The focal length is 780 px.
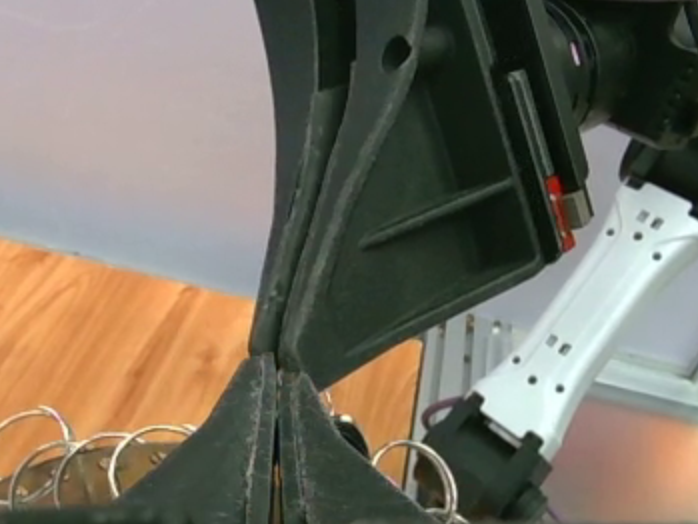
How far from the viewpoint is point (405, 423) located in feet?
2.40

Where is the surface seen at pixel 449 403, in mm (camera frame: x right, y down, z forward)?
(78, 111, 623)

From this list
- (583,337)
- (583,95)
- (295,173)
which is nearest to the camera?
(295,173)

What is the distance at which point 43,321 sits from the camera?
751 millimetres

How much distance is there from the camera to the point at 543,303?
0.87 m

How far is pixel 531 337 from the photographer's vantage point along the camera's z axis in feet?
1.80

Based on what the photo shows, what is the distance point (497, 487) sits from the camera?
514 mm

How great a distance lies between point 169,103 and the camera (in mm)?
794

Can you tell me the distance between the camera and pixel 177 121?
31.66 inches

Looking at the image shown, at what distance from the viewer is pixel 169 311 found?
797 mm

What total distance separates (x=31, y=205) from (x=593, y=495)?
674mm

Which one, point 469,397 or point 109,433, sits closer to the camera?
point 469,397

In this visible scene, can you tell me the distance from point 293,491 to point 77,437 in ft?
2.02

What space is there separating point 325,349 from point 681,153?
446 millimetres

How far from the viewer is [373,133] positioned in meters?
0.18

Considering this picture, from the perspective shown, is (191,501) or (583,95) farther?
(583,95)

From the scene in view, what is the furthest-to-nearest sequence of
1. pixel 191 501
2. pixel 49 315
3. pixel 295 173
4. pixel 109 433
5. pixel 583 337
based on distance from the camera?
1. pixel 49 315
2. pixel 109 433
3. pixel 583 337
4. pixel 295 173
5. pixel 191 501

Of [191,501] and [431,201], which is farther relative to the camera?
[431,201]

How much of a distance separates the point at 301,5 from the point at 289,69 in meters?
0.02

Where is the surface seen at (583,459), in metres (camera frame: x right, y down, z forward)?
(0.215, 0.182, 0.734)

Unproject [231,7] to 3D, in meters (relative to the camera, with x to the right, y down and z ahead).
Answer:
(-0.112, -0.239, 0.734)

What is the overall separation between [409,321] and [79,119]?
2.377 feet

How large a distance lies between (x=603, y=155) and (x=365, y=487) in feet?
2.24
